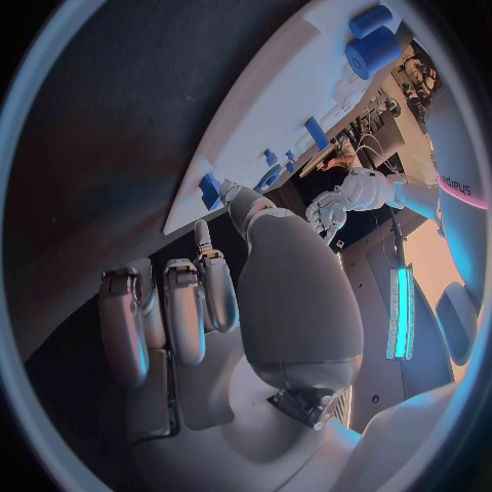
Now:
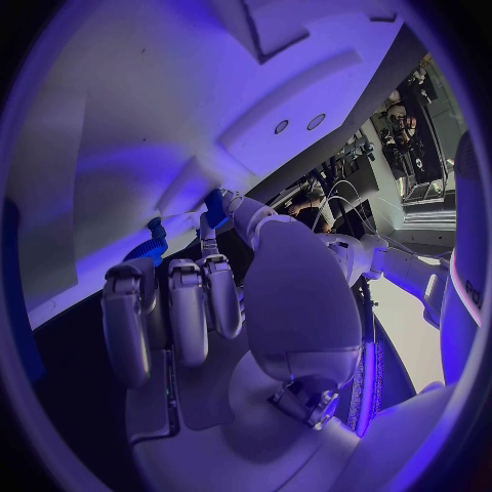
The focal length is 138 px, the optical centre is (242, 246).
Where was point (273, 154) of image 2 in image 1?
[330, 123]
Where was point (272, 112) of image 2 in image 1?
[336, 111]
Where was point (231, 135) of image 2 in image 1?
[324, 118]
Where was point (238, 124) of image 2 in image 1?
[326, 115]
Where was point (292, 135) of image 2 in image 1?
[338, 115]
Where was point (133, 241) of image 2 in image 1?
[277, 160]
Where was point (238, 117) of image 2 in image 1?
[326, 113]
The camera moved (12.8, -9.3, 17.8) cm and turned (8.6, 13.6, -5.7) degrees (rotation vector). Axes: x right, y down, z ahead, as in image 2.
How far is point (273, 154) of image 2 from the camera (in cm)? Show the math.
Same point in image 1: (330, 123)
Lens distortion: too large to triangulate
Depth ≈ 12.9 cm
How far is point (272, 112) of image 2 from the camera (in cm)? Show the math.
Same point in image 1: (336, 111)
Lens distortion: too large to triangulate
Depth ≈ 6.8 cm
